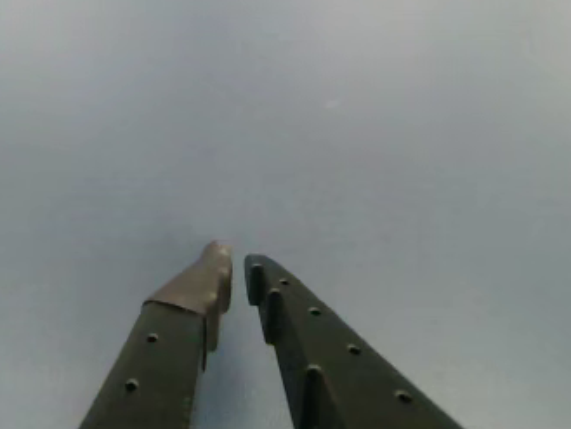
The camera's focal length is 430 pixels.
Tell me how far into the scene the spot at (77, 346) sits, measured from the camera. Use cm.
The spot at (77, 346) sits about 13.9cm away.

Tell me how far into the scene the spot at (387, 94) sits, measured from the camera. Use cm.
Roughly 17.2cm from the viewpoint.

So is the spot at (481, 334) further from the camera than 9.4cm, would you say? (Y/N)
Y

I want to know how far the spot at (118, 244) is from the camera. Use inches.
5.7in.

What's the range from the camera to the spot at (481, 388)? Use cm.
It's about 16.5cm away.

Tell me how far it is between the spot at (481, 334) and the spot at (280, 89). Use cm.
roughly 10.3cm

